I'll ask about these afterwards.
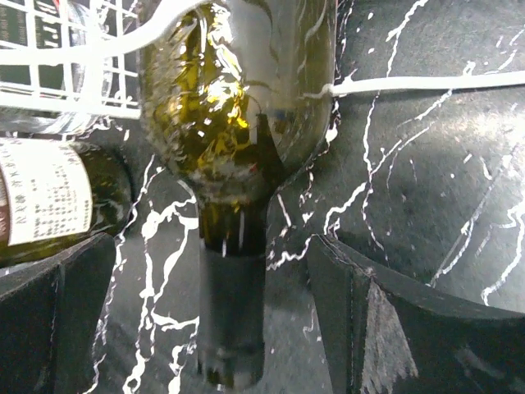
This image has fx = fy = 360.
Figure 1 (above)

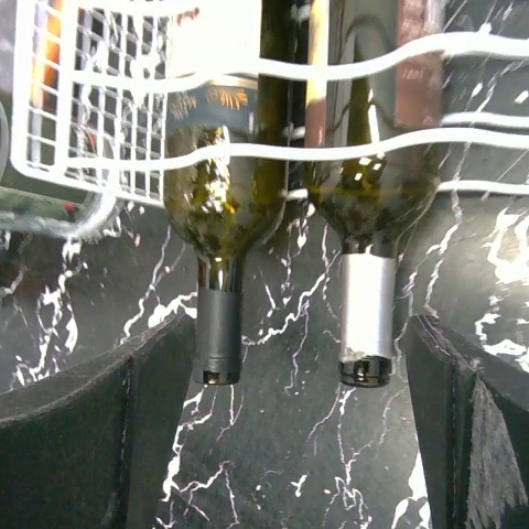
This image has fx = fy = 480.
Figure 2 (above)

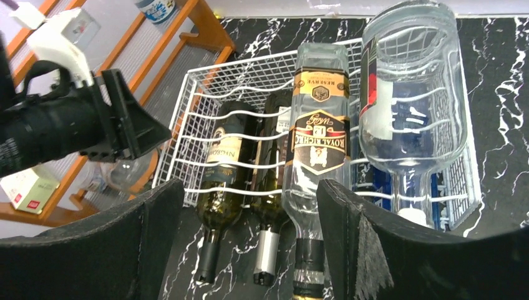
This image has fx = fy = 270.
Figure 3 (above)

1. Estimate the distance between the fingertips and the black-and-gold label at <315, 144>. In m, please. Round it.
0.14 m
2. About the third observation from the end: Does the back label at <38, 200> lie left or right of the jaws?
left
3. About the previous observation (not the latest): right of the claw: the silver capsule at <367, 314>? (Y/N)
Y
